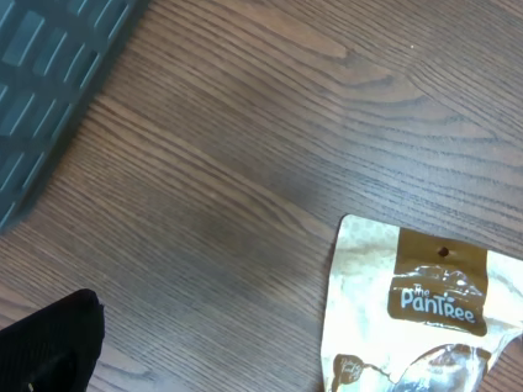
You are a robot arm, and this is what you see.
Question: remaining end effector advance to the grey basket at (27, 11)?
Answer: 115 mm

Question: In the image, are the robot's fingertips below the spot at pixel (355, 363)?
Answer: No

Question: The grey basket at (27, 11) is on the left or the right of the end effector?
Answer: Left

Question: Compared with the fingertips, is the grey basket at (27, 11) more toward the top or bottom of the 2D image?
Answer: Top

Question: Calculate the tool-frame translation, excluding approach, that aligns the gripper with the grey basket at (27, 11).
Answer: 121 mm left, then 59 mm up

